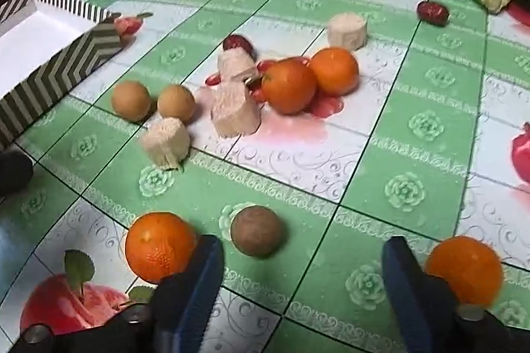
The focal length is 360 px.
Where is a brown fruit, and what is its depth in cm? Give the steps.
Position in the image: (257, 229)
Opposite edges: (238, 212), (278, 252)
Span in the image = √((278 - 238)² + (252 - 212)²) = 57 px
True span ≈ 2.5 cm
Depth = focal length × true span / span in the image = 360 × 2.5 / 57 = 15.8 cm
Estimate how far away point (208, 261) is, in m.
0.095
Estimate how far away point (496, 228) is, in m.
0.157
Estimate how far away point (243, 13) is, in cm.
29.6
